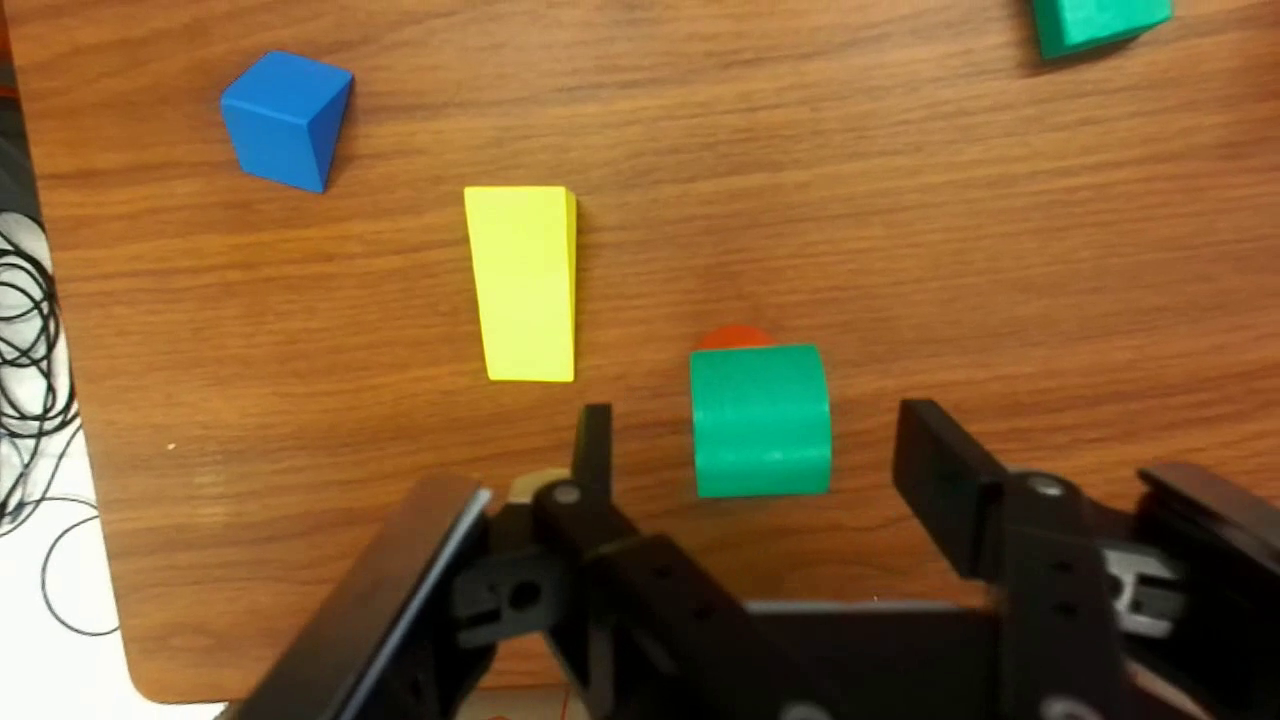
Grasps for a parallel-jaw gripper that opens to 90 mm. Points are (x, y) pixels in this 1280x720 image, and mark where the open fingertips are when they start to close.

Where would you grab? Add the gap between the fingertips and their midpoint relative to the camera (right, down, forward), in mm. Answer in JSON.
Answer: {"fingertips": [[452, 277], [608, 282]], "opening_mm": 53, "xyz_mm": [-37, -27, 243]}

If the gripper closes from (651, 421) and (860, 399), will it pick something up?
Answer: Yes

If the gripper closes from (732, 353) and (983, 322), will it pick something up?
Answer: No

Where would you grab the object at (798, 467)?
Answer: [[658, 413], [854, 401]]

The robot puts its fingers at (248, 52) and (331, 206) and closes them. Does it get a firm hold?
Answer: No

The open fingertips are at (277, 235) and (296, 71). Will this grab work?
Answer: No

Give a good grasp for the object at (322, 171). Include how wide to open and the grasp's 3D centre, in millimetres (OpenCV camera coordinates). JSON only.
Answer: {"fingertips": [[194, 119], [397, 114]], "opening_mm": 71, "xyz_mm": [-115, -81, 243]}

